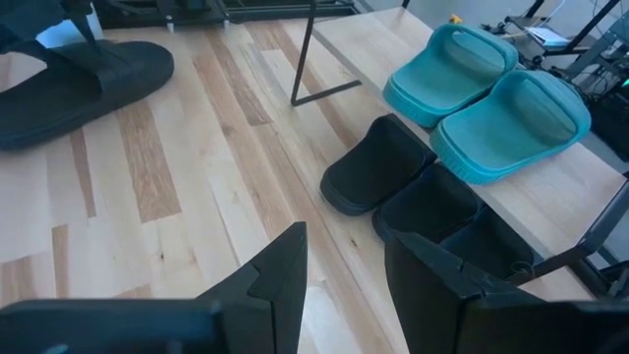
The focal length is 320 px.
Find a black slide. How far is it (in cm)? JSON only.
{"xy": [101, 74], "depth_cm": 41.3}
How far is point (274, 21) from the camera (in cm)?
69.5
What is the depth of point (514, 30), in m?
2.903
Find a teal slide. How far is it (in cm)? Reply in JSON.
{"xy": [527, 121], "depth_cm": 36.2}
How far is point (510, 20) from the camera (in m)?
2.934
